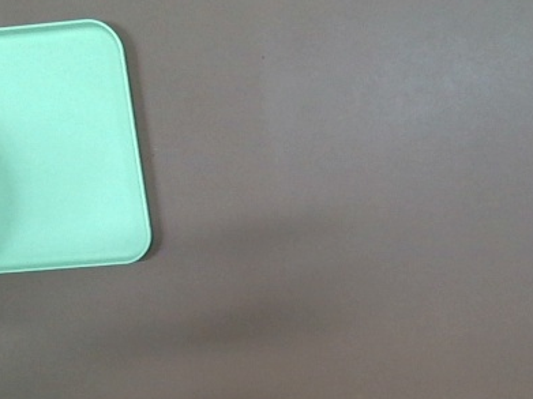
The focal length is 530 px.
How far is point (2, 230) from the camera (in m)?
0.61
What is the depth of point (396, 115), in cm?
56.9
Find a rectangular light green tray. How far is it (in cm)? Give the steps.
Position in the image: (11, 119)
Opposite edges: (5, 29), (27, 270)
Span in pixels = √((27 - 5)² + (270 - 29)²) = 242 px
True span ≈ 26.7 cm
Distance = focal length × true span / span in pixels = 530 × 26.7 / 242 = 58.5 cm
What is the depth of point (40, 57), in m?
0.57
